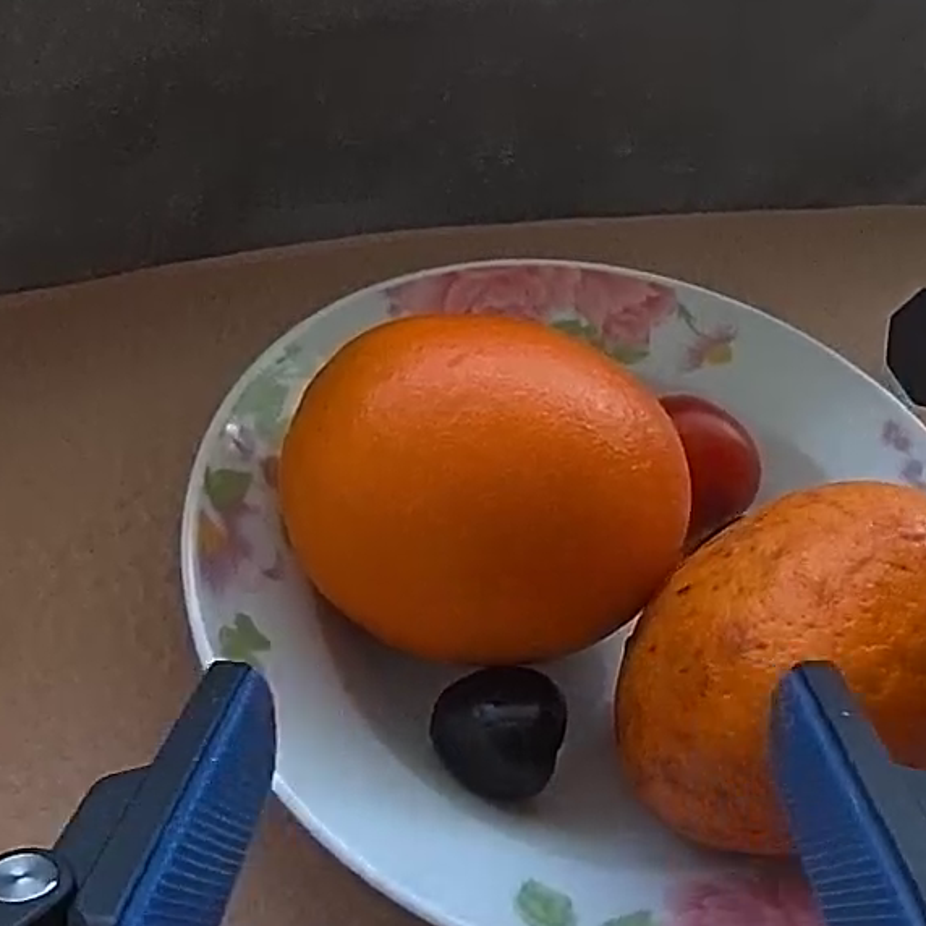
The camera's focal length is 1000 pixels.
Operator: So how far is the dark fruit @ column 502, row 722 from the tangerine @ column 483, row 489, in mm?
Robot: 42
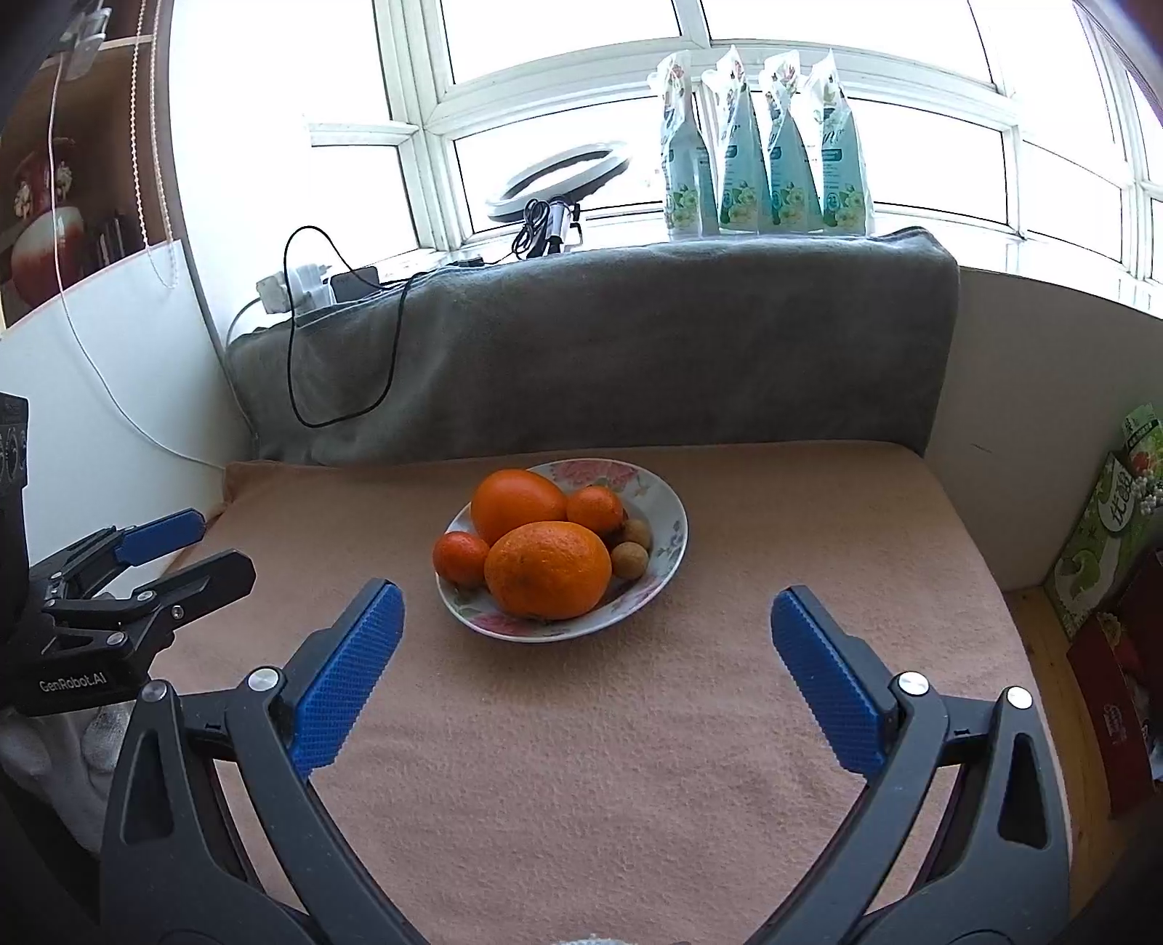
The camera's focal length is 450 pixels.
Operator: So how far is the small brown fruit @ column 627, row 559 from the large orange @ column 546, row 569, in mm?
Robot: 59
